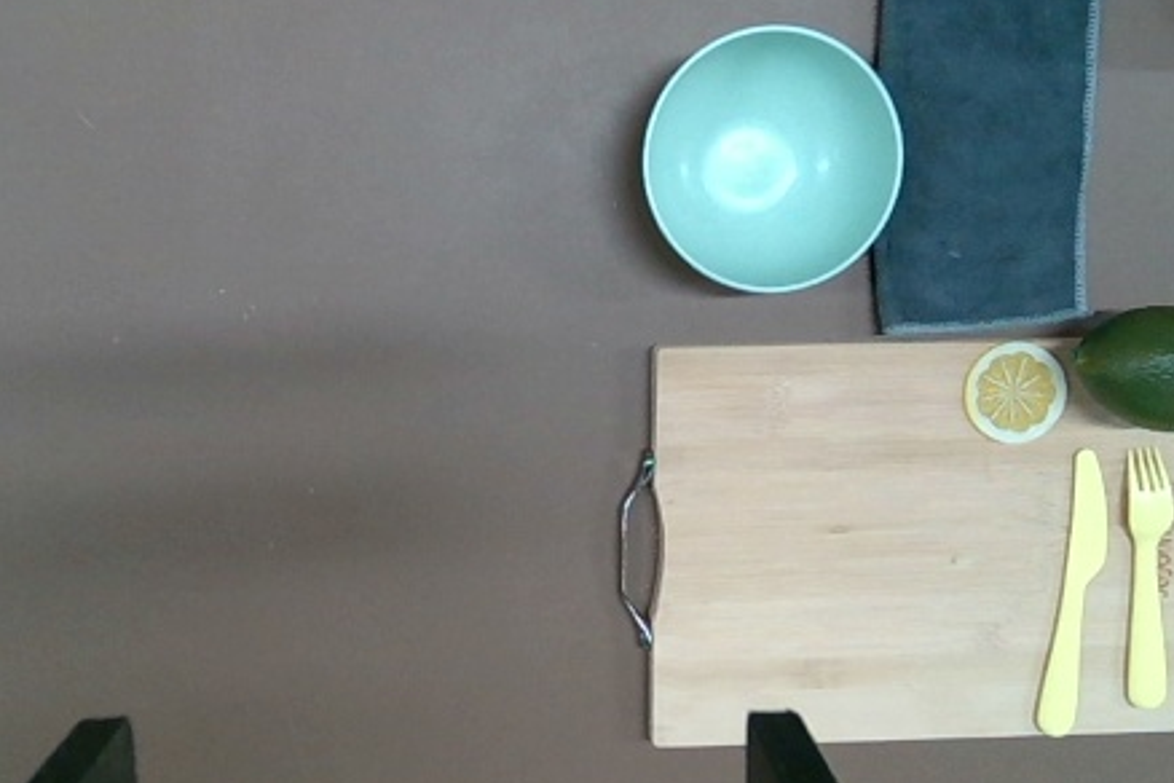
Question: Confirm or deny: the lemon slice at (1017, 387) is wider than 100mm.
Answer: Nope

